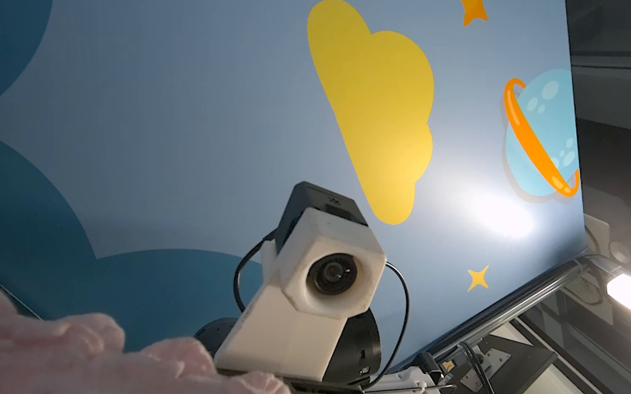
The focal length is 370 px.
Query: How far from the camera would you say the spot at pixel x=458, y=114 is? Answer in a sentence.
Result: The spot at pixel x=458, y=114 lies at roughly 62.3 cm from the camera.
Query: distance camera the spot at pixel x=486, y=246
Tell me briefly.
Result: The spot at pixel x=486, y=246 sits 71.3 cm from the camera.
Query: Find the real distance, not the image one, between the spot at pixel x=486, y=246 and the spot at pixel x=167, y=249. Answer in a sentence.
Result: The distance of the spot at pixel x=486, y=246 from the spot at pixel x=167, y=249 is about 57.9 cm.
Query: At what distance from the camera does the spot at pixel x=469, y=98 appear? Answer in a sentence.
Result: The scene depth at the spot at pixel x=469, y=98 is 62.0 cm.
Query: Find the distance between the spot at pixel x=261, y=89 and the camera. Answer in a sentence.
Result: Looking through the camera, the spot at pixel x=261, y=89 is about 55.1 cm away.
